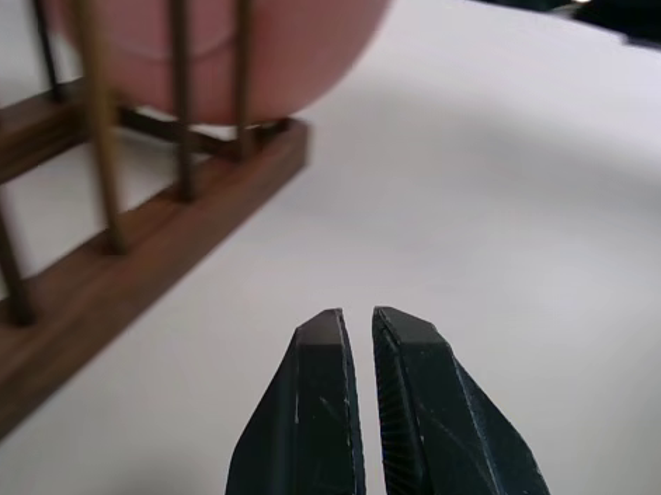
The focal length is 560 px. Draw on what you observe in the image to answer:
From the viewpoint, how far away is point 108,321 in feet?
0.55

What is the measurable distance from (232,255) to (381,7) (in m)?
0.11

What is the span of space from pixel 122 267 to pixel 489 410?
0.14 metres

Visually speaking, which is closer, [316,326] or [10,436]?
[316,326]

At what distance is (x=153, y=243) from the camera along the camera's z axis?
0.19 metres

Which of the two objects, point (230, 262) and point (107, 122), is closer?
point (107, 122)

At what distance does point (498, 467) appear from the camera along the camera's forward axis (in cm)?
6.3

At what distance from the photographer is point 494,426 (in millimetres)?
68

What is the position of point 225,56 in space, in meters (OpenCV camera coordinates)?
(-0.041, -0.074, 0.216)

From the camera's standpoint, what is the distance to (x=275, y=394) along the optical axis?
73mm

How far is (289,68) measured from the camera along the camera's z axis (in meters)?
0.22

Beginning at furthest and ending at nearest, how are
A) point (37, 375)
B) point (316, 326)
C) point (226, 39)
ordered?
1. point (226, 39)
2. point (37, 375)
3. point (316, 326)

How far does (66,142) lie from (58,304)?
134 millimetres

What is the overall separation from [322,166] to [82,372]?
160 millimetres

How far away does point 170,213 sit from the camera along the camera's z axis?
202 millimetres

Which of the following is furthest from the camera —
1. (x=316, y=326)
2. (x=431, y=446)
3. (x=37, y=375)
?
(x=37, y=375)

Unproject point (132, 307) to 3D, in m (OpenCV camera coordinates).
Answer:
(-0.065, 0.020, 0.180)

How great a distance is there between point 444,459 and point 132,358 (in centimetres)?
13.5

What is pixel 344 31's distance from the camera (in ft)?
0.71

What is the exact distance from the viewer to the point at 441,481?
0.196ft

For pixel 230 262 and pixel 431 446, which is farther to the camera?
pixel 230 262

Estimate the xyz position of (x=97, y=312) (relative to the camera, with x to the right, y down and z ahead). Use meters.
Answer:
(-0.070, 0.019, 0.162)
